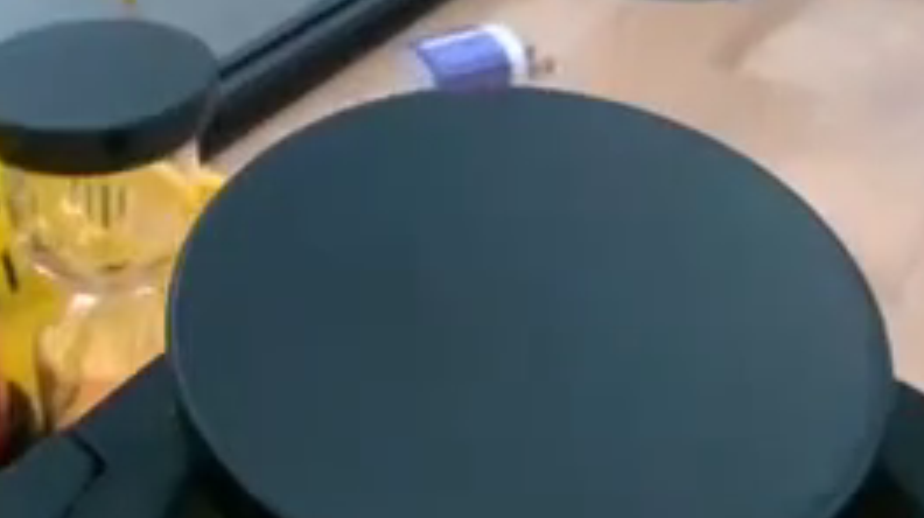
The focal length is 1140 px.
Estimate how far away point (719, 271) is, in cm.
7.9
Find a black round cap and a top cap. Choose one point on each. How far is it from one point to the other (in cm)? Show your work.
Black round cap: at (526, 344), depth ≈ 7.4 cm
Top cap: at (92, 92), depth ≈ 19.8 cm
Offset across the image ≈ 6.2 cm
Depth offset = 19.8 - 7.4 = 12.4 cm
Total distance = sqrt(offset across the image^2 + depth offset^2) = sqrt(6.2^2 + 12.4^2) = 13.9 cm
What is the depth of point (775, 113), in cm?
39.9
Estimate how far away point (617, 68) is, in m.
0.429
